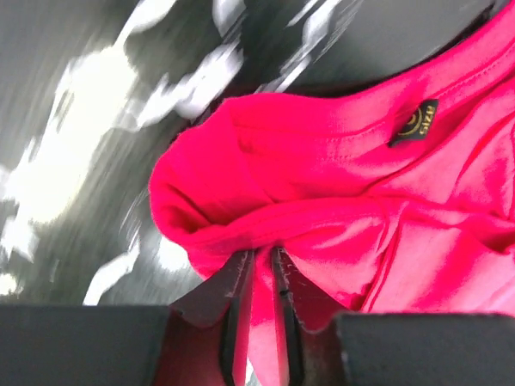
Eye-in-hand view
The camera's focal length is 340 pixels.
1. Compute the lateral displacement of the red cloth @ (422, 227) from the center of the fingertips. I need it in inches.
right 2.9 inches
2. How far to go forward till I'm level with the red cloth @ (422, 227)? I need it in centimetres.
about 1.2 centimetres
